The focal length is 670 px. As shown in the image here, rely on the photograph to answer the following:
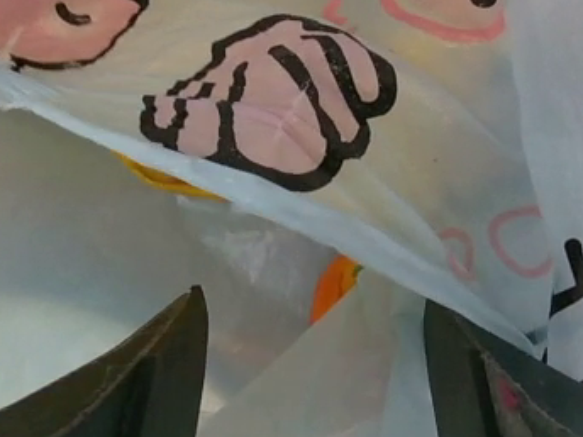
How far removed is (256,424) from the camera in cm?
24.7

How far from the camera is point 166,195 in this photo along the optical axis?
239 mm

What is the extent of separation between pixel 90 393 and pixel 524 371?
0.204ft

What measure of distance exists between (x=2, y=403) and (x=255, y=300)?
0.335 feet

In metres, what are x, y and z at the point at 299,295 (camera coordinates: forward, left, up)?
(0.243, -0.003, -0.028)

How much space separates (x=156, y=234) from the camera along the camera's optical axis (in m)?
0.243

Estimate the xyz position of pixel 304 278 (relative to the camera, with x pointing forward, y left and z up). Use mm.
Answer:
(242, -5, -22)

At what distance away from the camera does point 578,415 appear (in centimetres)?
8.0

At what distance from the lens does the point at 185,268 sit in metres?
0.244

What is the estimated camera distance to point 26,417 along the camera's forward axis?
84mm

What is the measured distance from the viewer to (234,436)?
0.811 ft

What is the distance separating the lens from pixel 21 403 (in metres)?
0.091

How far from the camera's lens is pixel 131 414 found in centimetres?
9.2

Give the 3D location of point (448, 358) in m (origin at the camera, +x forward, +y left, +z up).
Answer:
(0.123, -0.029, -0.026)
